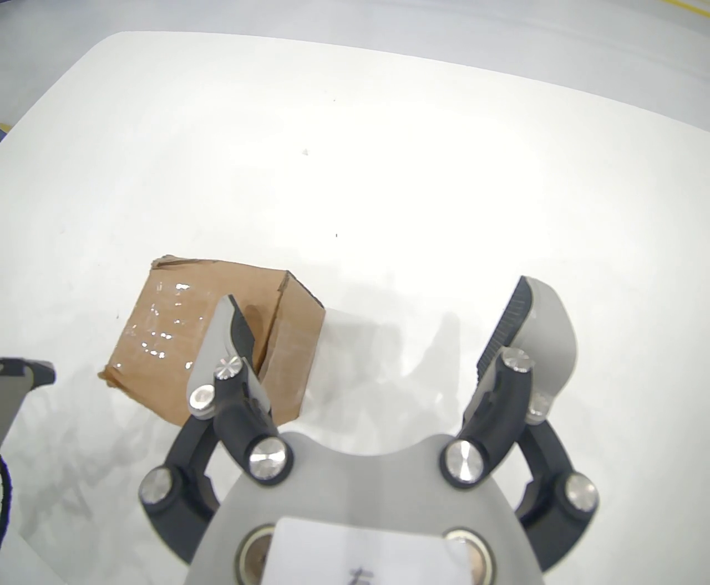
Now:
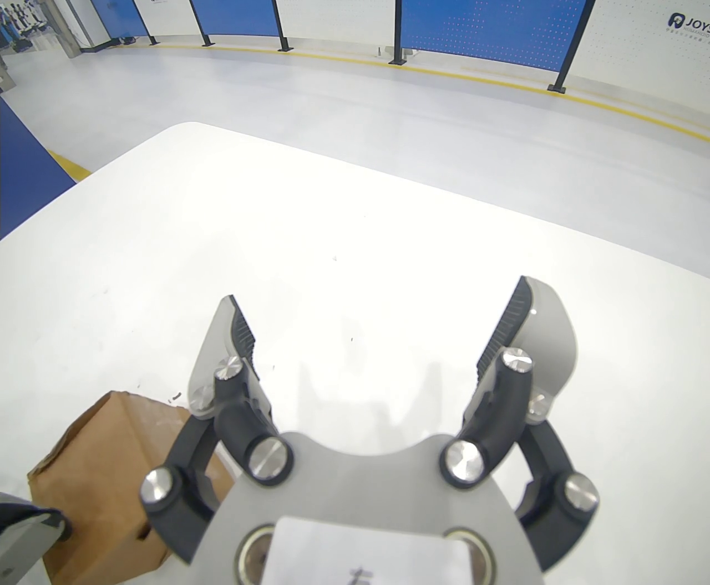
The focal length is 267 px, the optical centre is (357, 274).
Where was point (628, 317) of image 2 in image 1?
[639, 177]
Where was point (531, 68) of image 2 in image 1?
out of view
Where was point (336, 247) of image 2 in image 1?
[307, 139]
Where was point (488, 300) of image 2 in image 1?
[486, 173]
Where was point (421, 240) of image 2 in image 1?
[405, 117]
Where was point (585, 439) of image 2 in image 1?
[595, 303]
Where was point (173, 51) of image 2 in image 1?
out of view
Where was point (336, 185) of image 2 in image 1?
[298, 68]
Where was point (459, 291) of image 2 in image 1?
[452, 167]
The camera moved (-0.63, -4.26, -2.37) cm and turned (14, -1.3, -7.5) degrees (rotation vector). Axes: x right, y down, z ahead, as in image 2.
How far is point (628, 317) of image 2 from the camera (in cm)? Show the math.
Match in image 1: (639, 177)
Lens distortion: too large to triangulate
Depth by eye ≈ 26.0 cm
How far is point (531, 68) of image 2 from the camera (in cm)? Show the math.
Match in image 1: out of view, so can't triangulate
Depth by eye ≈ 226.2 cm
